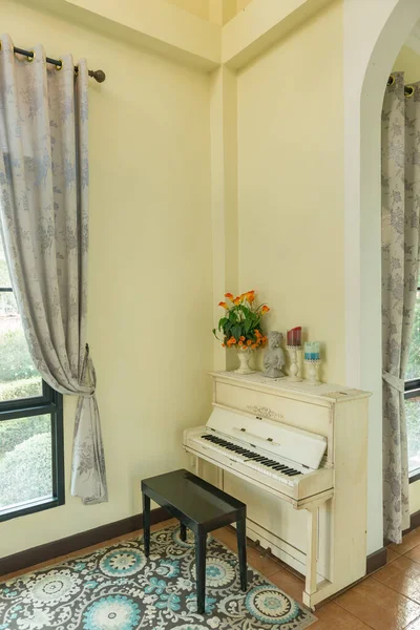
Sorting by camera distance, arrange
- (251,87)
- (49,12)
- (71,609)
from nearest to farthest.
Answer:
(71,609) < (49,12) < (251,87)

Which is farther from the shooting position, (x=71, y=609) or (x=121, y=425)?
(x=121, y=425)

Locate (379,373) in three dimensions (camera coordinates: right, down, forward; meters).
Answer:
(0.93, 0.32, 2.33)

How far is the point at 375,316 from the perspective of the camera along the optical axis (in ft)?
7.50

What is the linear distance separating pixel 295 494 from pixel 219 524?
1.36 feet

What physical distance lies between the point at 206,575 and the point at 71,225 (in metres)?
2.02

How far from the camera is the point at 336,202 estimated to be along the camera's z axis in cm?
233

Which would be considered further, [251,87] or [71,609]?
[251,87]

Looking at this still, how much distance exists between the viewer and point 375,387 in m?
2.31

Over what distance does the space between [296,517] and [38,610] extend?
136cm

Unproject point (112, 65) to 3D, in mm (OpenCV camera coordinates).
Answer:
(-601, -1544, 2643)

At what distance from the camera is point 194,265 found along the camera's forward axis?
3002 millimetres

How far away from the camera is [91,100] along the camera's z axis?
2562 mm

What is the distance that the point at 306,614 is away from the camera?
199cm

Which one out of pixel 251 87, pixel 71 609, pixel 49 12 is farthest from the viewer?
pixel 251 87

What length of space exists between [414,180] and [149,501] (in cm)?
249

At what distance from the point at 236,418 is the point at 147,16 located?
8.25ft

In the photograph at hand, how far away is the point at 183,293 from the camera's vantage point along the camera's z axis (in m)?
2.95

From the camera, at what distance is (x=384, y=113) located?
2535 millimetres

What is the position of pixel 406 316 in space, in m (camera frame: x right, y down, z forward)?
(1.20, 0.01, 2.61)

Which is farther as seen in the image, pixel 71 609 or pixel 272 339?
pixel 272 339

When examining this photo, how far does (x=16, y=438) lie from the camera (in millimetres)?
2389

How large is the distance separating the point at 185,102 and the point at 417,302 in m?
2.10
